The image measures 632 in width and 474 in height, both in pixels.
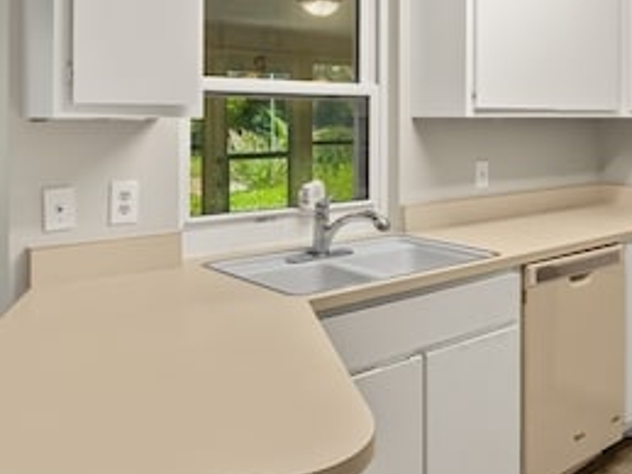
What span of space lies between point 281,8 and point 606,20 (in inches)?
60.2

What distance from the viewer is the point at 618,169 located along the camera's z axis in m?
3.59

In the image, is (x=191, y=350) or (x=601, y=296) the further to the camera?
(x=601, y=296)

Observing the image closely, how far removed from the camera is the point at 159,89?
1945 mm

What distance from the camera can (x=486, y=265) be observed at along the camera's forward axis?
7.37ft

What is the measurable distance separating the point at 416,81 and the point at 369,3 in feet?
1.24

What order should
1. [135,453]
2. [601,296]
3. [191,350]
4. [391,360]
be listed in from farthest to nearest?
[601,296], [391,360], [191,350], [135,453]

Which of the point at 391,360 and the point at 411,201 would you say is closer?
the point at 391,360

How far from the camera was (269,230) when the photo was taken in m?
2.65

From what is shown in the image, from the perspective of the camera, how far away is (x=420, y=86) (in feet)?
9.27

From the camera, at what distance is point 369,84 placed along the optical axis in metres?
2.84

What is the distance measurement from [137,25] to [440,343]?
1.24 metres

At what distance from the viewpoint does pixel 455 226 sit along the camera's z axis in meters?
3.03

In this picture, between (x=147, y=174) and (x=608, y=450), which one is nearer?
(x=147, y=174)

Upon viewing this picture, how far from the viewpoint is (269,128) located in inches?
106

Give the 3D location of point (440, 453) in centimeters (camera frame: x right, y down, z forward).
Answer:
(39, 64, 222)

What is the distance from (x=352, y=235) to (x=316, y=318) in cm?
107

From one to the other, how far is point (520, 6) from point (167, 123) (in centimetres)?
148

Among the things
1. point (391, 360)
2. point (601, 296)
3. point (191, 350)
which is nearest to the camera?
point (191, 350)

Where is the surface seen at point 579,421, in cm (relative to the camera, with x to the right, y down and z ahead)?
(98, 67, 261)

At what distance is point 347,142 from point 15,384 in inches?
69.2

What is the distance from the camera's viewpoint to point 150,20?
6.23 feet

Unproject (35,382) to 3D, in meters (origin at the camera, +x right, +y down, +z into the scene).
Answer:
(-0.47, 0.24, 1.39)
